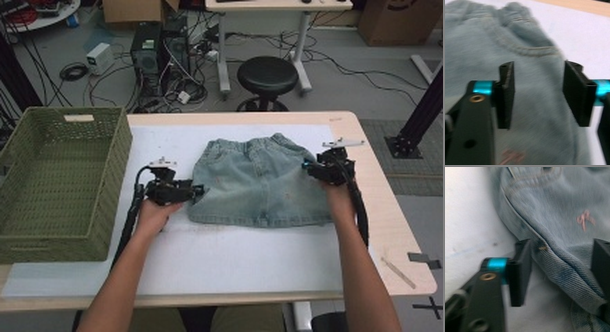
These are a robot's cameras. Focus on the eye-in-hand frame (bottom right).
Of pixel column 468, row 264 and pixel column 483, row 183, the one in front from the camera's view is pixel column 468, row 264.
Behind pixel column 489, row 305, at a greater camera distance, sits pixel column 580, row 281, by 1.3 inches.
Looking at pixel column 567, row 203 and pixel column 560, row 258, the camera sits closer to pixel column 560, row 258.
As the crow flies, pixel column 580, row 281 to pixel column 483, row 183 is 5.7 inches.
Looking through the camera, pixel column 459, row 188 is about 6.1 inches away.
